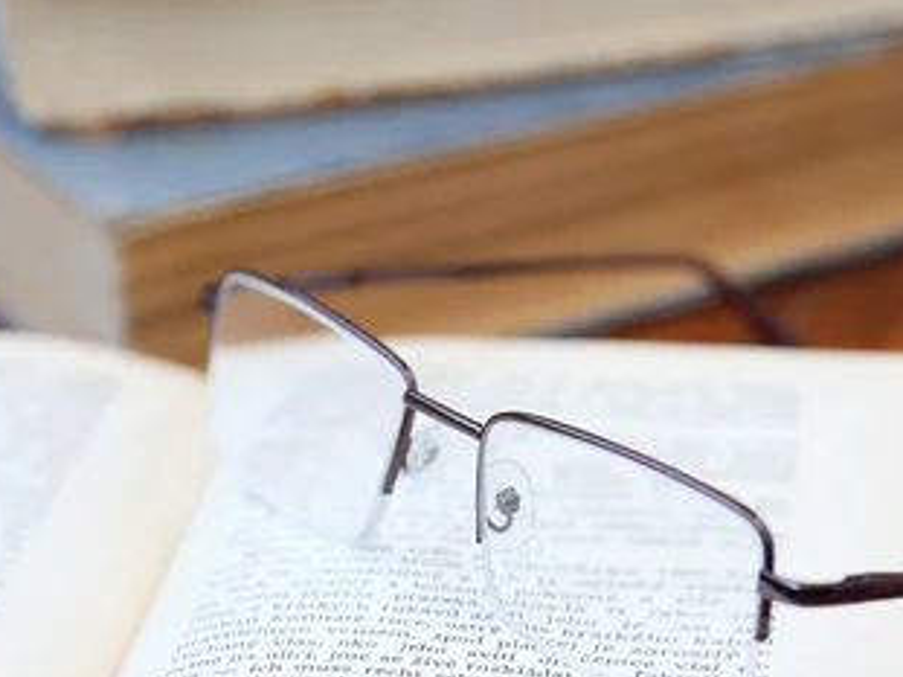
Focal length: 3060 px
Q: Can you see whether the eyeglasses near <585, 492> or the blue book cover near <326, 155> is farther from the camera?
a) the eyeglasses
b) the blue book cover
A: b
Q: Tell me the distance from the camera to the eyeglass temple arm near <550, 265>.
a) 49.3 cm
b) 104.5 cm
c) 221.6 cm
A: a
